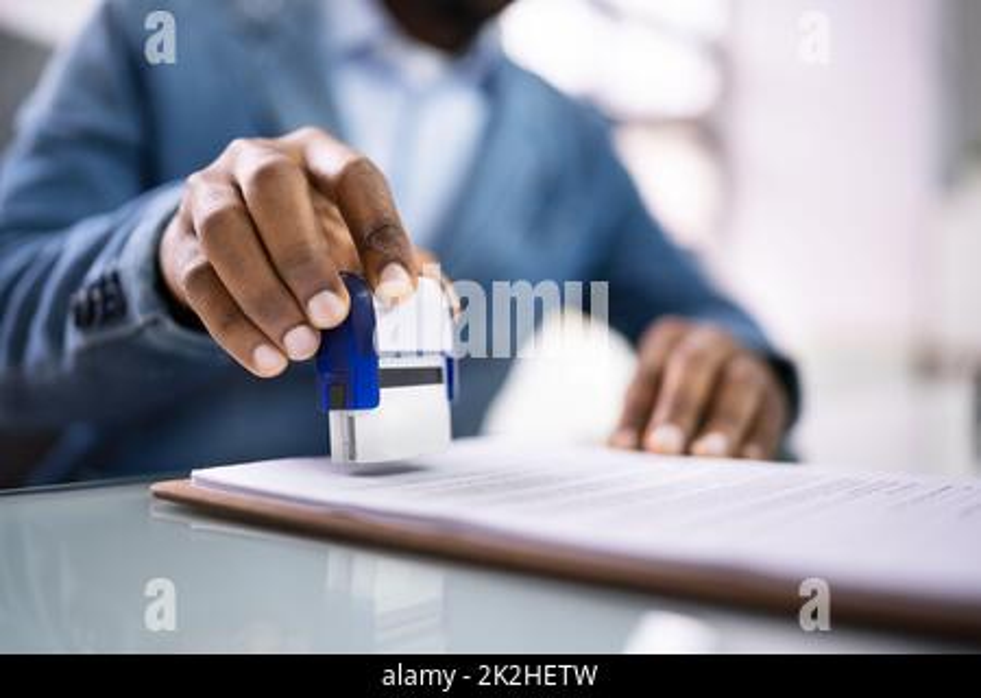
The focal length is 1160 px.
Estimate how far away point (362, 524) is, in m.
0.485
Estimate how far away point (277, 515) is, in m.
0.511
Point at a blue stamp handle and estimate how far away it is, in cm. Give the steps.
Position in the image: (349, 356)
Opposite edges: (345, 408), (358, 278)
Size in pixels = √((358 - 345)² + (408 - 278)²) = 131 px
True size ≈ 6.0 cm
Depth = focal length × true size / size in pixels = 1160 × 6.0 / 131 = 53.1 cm
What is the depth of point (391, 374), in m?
0.548
